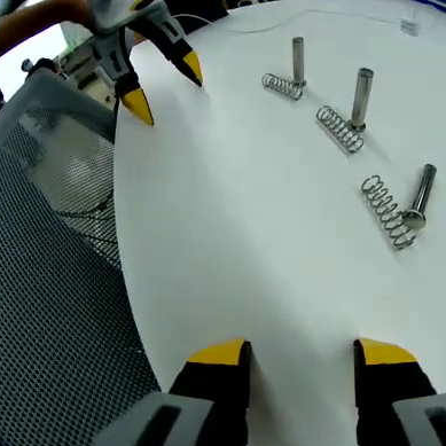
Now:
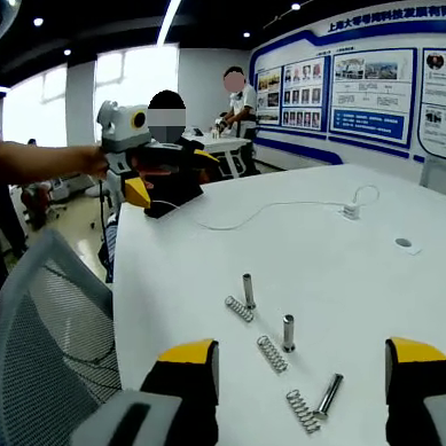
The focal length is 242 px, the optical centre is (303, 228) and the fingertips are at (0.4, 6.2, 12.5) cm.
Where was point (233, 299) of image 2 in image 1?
[273, 77]
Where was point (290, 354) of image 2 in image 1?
[361, 134]
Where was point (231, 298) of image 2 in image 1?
[269, 76]
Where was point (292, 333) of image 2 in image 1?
[369, 95]
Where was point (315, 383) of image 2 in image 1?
[399, 175]
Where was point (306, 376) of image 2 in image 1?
[386, 164]
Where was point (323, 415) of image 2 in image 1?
[419, 219]
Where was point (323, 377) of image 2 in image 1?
[408, 170]
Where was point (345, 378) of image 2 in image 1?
[438, 175]
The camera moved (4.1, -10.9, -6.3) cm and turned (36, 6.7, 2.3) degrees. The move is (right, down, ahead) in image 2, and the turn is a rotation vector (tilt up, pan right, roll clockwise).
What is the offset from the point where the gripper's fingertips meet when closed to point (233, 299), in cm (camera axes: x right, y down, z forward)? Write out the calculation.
Match in image 1: (273, 77)
Lens distortion: too large to triangulate
Depth by eye ≈ 33.7 cm
Right of the camera ≈ -10.4 cm
Down from the camera ≈ 10.6 cm
Offset = (right, down, depth) - fingertips = (-10.4, 10.6, 33.7) - (0.4, 6.2, 12.5) = (-10.8, 4.4, 21.2) cm
Would the fingertips close on that exact spot? no
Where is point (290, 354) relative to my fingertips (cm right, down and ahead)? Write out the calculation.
Match in image 1: (361, 134)
Lens distortion: too large to triangulate
Depth by eye ≈ 27.1 cm
Right of the camera ≈ -1.6 cm
Down from the camera ≈ 15.7 cm
Offset = (right, down, depth) - fingertips = (-1.6, 15.7, 27.1) - (0.4, 6.2, 12.5) = (-2.0, 9.5, 14.6) cm
Would the fingertips close on that exact spot? no
